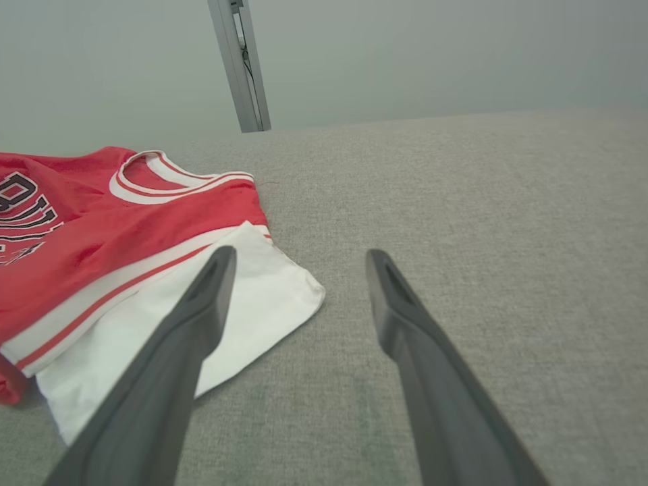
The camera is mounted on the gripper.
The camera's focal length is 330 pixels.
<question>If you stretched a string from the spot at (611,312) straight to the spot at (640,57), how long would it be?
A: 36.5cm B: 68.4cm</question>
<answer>B</answer>
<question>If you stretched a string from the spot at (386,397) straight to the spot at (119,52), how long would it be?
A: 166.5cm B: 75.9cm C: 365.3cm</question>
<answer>B</answer>
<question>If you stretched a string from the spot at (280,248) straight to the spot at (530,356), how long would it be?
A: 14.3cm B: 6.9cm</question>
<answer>A</answer>
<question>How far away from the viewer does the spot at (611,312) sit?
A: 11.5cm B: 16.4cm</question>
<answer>B</answer>
